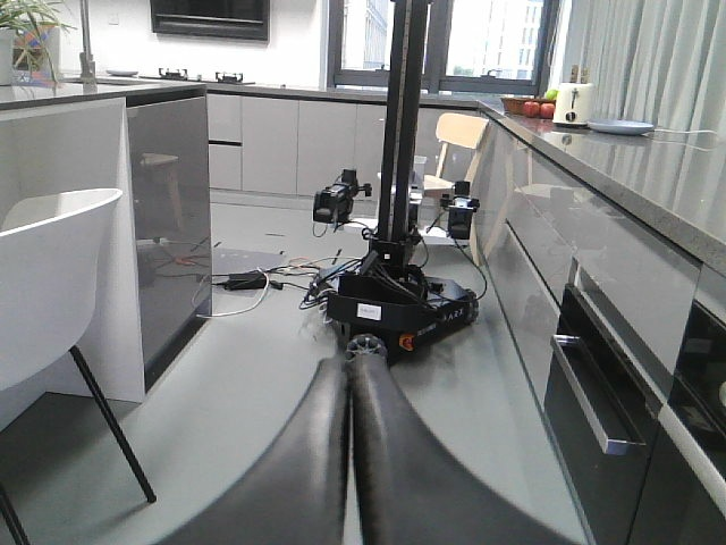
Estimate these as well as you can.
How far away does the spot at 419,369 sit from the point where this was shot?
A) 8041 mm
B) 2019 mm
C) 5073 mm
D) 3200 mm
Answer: B)
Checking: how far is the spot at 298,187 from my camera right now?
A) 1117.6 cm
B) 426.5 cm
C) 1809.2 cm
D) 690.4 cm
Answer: B)
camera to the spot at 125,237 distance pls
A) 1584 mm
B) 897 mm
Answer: A)
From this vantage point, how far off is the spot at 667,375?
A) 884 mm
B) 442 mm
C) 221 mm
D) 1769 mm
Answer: A)
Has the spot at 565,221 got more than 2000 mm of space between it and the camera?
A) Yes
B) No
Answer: B)
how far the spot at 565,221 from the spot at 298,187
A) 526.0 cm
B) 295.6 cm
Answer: B)
